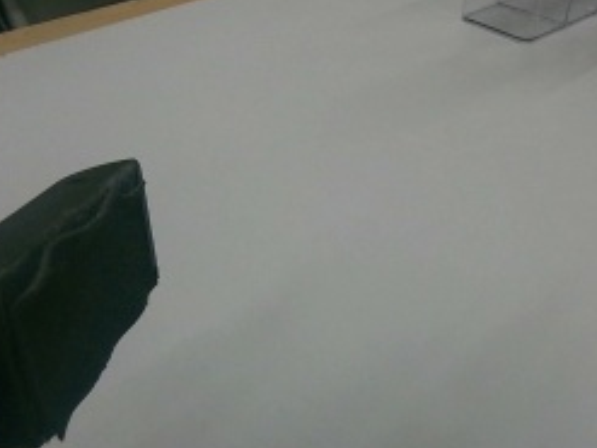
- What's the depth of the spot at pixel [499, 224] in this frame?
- about 21.2 cm
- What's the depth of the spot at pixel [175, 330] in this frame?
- about 18.9 cm
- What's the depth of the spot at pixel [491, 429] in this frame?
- about 15.1 cm
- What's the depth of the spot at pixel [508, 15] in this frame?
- about 34.5 cm
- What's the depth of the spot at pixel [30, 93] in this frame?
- about 32.4 cm
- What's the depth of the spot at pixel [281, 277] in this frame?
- about 20.2 cm
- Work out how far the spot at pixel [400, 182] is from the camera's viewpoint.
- about 23.7 cm
